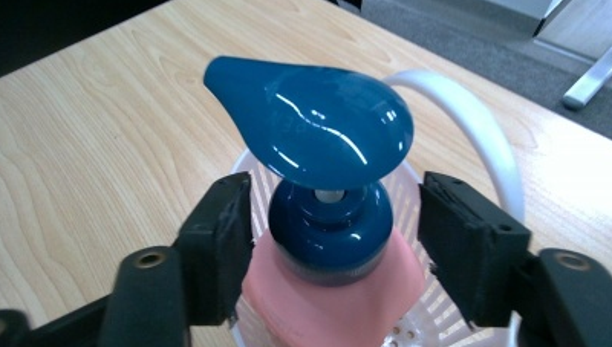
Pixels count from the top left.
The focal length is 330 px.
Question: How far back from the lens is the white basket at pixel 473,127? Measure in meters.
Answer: 0.100 m.

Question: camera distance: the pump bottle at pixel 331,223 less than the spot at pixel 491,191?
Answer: Yes.

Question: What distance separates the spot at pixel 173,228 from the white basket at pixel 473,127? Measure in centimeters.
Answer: 21.5 cm.

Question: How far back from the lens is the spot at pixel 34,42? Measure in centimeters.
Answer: 76.2 cm.

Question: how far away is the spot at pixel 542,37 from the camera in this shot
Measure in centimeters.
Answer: 131.3 cm.

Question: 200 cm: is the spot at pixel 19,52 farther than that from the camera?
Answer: No.

